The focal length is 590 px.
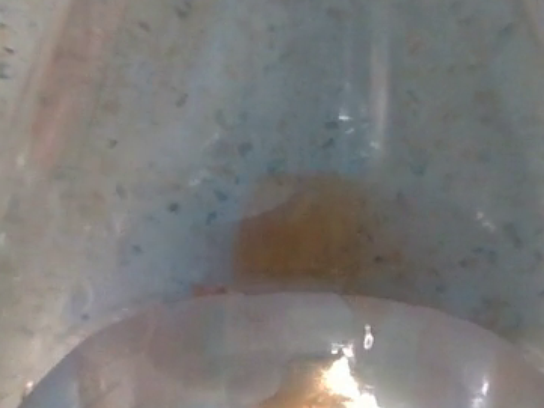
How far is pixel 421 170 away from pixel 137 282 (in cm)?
5.5

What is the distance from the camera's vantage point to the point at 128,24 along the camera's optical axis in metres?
0.100

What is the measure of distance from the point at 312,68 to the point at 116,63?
0.033 metres

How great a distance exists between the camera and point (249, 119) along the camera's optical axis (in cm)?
10.2

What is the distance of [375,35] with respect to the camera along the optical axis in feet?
0.321

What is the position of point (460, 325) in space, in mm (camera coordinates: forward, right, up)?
(104, 34, -22)

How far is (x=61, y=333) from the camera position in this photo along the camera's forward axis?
11.2 cm

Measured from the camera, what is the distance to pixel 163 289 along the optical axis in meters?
0.109

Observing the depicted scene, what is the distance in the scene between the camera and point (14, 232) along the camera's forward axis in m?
0.110

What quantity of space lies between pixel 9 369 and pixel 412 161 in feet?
0.281

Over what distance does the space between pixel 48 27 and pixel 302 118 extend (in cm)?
4.5

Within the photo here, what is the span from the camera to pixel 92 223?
10.9cm

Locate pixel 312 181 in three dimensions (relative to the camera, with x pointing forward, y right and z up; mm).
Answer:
(103, 7, 4)

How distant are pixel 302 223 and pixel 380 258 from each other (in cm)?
1.5

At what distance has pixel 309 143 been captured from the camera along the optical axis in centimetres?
10.2

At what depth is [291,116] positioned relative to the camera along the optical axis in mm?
101

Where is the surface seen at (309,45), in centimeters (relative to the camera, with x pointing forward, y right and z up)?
(9.9, 0.6, 2.6)
